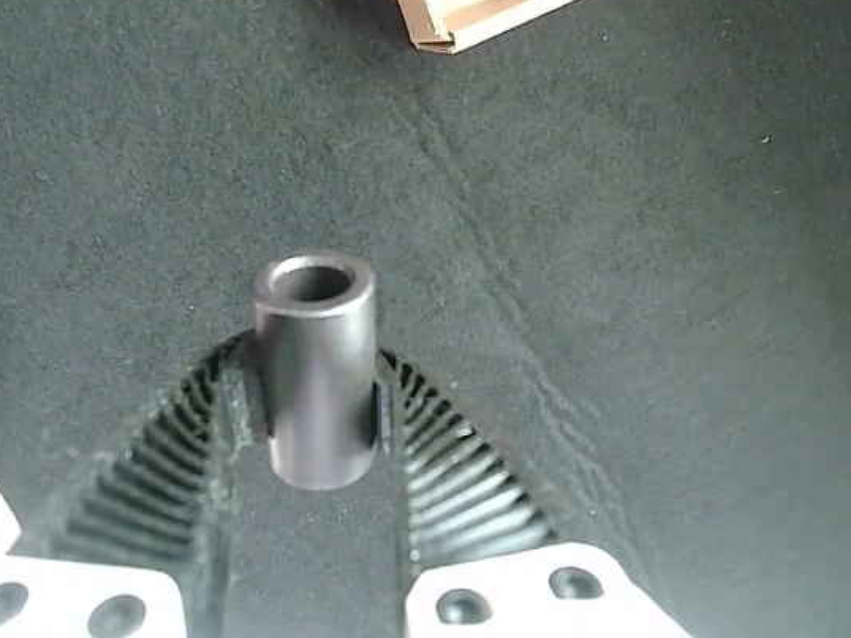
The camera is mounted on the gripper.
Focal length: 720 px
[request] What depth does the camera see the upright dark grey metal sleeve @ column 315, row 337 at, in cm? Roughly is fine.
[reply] 11 centimeters or so.
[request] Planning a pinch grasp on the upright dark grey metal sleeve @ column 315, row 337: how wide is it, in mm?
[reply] 20 millimeters or so.
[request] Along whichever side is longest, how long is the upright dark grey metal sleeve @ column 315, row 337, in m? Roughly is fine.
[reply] 0.04 meters end to end.
